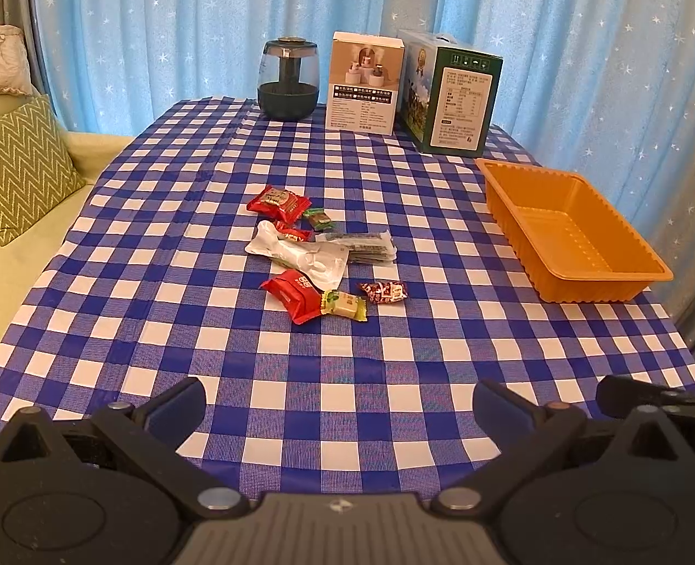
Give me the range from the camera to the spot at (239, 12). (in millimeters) Roughly 901 mm.
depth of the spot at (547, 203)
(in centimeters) Roughly 60.7 cm from the viewpoint.
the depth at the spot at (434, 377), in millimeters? The depth is 349 mm.
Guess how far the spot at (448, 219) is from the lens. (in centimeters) Around 55.3 cm.
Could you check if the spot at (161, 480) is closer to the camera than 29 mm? No
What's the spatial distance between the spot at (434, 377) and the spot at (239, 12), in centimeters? Straight line: 104.2 cm.
